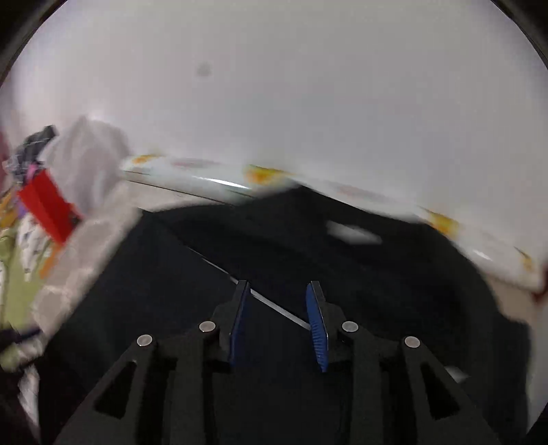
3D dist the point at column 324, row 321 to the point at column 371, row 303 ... 11.8 cm
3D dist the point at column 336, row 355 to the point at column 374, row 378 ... 1.7 cm
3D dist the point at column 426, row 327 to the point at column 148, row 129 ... 44.8 cm
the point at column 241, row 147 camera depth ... 26.3 cm
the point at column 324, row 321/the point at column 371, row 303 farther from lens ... the point at column 371, row 303
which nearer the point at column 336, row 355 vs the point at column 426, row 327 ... the point at column 336, row 355
